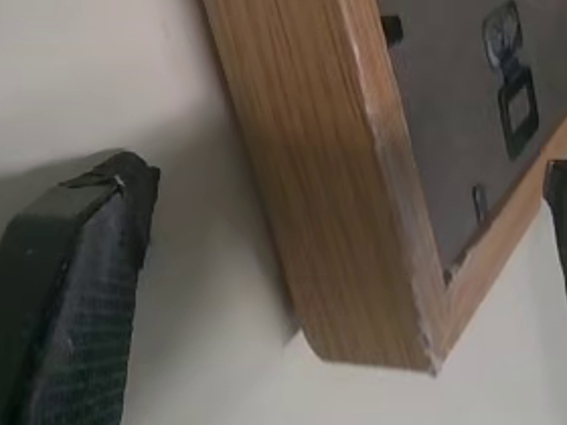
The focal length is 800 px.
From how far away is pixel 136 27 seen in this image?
0.100 meters

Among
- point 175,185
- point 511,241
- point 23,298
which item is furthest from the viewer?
point 511,241

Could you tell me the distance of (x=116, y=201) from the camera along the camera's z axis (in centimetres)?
9.1

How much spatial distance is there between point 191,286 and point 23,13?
0.043 m

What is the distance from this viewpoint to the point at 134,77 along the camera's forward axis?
0.100 m

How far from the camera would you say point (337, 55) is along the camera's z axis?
0.330 feet

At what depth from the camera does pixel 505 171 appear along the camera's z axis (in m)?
0.145

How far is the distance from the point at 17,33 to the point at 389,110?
4.9 cm

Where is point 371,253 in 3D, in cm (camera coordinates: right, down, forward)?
(1.2, 0.6, 11.3)

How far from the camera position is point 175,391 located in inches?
4.17

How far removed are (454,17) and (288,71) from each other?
3.7 cm

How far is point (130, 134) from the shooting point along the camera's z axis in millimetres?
99

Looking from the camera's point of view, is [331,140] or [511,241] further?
[511,241]

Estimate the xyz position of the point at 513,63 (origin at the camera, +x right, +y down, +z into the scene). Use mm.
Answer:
(44, -29, 151)

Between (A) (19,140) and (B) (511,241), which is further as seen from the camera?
(B) (511,241)

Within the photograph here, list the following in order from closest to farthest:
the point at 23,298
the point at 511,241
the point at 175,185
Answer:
the point at 23,298
the point at 175,185
the point at 511,241

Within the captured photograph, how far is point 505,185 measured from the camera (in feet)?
0.475

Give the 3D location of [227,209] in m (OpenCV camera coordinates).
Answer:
(-0.008, -0.001, 0.116)

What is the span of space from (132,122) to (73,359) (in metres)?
0.034

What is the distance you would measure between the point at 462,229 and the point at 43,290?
0.074 metres

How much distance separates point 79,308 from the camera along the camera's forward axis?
0.078 m

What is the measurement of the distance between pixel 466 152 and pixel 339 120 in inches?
1.35
